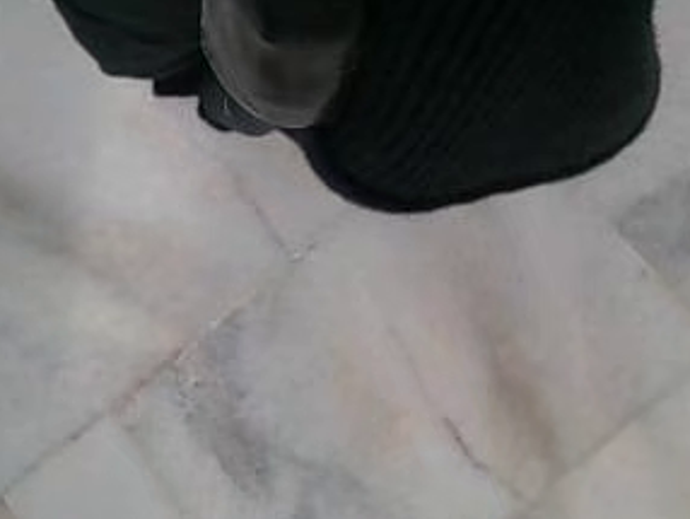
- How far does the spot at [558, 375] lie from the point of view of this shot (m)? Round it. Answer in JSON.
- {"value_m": 0.75}
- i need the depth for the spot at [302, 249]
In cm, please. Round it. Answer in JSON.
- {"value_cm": 72}
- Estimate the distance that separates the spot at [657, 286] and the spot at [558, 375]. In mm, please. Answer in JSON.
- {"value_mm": 102}
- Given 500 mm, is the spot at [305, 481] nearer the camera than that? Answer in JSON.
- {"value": false}
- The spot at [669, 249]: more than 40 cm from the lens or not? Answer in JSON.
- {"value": true}
